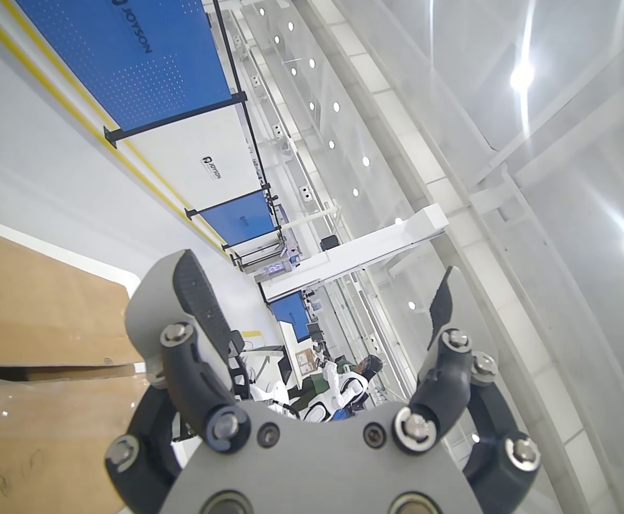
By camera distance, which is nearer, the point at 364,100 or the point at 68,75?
the point at 68,75

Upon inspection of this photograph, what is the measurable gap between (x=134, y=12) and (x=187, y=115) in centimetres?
75.3

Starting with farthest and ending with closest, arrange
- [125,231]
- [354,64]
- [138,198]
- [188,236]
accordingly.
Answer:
1. [354,64]
2. [188,236]
3. [138,198]
4. [125,231]

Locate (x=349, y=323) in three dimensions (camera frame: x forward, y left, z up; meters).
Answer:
(7.720, -1.174, -2.047)

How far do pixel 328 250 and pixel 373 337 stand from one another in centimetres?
321.6

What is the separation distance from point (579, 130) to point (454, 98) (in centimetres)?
227.0

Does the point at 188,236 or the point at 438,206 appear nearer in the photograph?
the point at 188,236

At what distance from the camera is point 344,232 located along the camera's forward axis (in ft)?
24.504

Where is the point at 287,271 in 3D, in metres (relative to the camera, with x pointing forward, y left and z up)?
(6.011, 0.554, -0.335)

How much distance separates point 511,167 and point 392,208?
8.992ft

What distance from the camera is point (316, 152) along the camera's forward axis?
7.635m

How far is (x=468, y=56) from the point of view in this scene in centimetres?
411.1

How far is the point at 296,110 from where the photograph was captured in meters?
7.618

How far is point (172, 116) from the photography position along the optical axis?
2069 mm

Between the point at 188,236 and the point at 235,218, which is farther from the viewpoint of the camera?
the point at 235,218

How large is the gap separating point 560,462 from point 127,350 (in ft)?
24.455

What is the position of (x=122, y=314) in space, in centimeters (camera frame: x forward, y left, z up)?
(31.3, 23.6, -7.2)

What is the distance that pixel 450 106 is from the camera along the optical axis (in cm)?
477.6

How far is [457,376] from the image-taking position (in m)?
0.071

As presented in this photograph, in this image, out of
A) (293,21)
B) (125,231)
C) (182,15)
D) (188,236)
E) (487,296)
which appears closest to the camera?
(182,15)

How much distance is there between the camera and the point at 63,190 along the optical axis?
1357 millimetres

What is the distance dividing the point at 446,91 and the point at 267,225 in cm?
437.8

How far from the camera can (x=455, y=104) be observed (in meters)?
4.666
